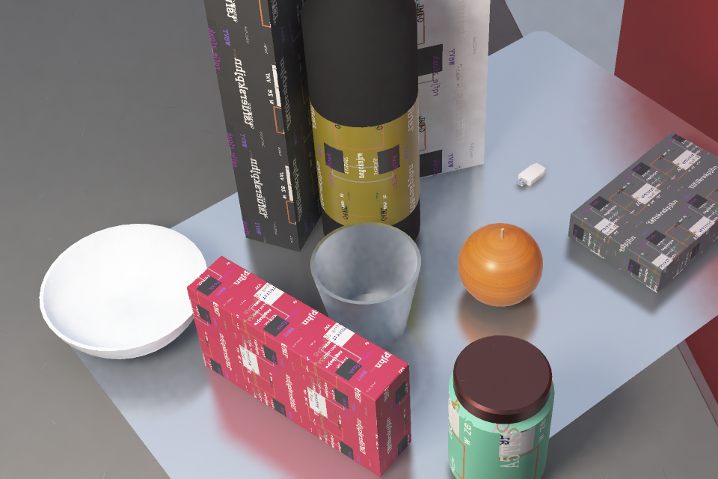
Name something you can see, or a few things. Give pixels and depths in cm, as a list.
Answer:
- plug (531, 174): 106.3 cm
- box (654, 212): 99.0 cm

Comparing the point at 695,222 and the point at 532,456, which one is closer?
the point at 532,456

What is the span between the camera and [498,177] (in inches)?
42.21

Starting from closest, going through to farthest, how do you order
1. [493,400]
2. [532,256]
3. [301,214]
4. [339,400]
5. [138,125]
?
[493,400]
[339,400]
[532,256]
[301,214]
[138,125]

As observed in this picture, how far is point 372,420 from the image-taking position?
2.648 ft

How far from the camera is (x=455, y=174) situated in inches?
42.43

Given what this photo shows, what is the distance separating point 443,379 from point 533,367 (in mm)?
144

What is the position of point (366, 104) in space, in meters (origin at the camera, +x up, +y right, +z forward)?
(0.103, 0.005, 0.879)

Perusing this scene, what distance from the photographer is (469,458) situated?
811mm

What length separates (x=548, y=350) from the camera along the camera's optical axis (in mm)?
931

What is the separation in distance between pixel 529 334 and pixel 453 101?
22.1 cm

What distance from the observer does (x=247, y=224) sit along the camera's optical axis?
102.0cm

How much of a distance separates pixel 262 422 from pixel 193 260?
0.16 metres

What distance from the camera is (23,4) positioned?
1.30 meters

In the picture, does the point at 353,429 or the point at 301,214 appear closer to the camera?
the point at 353,429

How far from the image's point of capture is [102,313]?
3.205ft

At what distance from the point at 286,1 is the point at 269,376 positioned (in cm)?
28.2

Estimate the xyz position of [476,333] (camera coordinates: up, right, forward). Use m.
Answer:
(-0.077, 0.097, 0.947)
